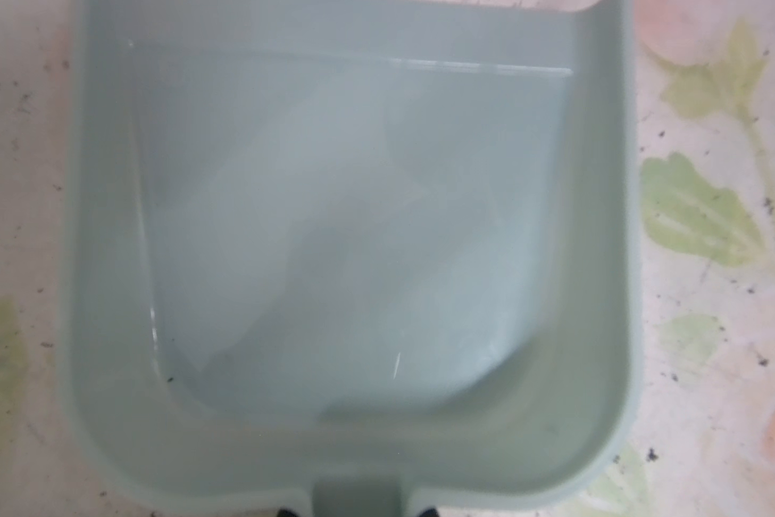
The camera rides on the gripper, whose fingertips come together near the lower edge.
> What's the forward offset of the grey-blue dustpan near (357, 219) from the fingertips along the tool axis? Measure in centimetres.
3.2
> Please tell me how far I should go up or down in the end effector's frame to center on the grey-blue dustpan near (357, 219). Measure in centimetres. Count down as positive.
-5.8
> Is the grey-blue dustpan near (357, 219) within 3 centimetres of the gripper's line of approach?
No
